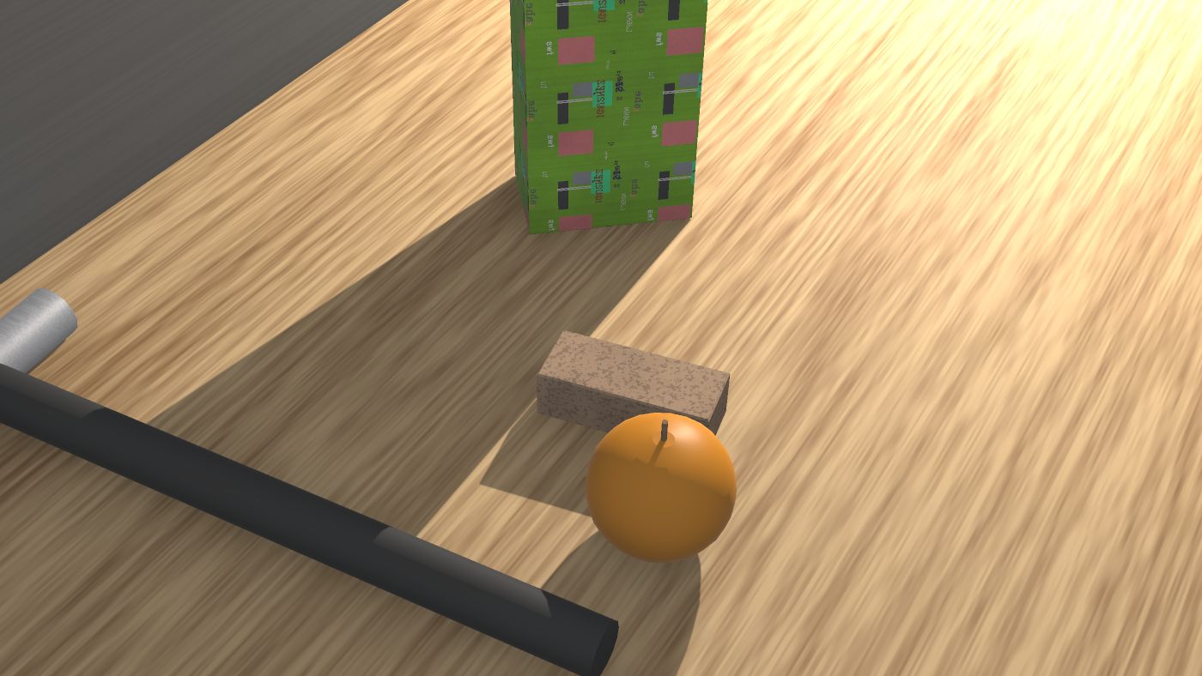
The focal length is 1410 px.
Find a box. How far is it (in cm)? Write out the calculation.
Pixel: (625, 385)
Edges: (540, 369), (723, 417)
Apparent span = sqrt((723 - 540)**2 + (417 - 369)**2) = 189 px
Actual span ~ 8.6 cm
Distance = focal length * actual span / apparent span = 1410 * 8.6 / 189 = 64.2 cm
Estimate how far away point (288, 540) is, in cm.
58.6
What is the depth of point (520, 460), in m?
0.641
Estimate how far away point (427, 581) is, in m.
0.562
